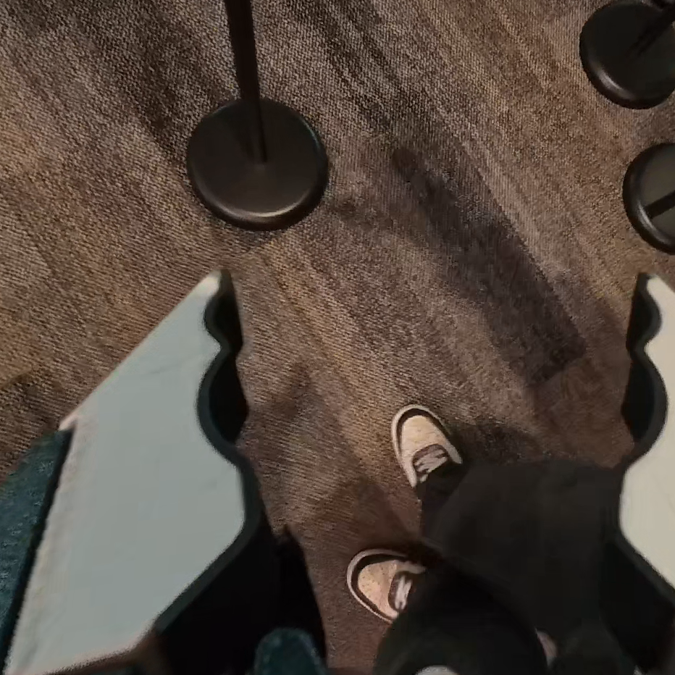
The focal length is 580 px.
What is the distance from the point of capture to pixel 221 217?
3.533 feet

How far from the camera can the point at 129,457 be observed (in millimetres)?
88

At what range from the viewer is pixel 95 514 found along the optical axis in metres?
0.08

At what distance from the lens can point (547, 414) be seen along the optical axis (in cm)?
109.2

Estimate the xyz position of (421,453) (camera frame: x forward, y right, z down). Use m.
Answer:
(1.024, 0.158, 0.206)

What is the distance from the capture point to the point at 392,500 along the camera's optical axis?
1.06m

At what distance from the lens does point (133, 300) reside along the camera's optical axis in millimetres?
1070

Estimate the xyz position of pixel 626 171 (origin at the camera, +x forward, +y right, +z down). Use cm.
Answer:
(115.3, 62.5, -35.5)

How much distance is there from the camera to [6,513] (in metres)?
0.08

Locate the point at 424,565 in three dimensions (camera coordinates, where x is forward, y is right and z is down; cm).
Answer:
(101.9, 16.1, 40.1)

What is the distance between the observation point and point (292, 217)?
1.08 m

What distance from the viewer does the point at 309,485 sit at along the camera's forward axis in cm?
105.3
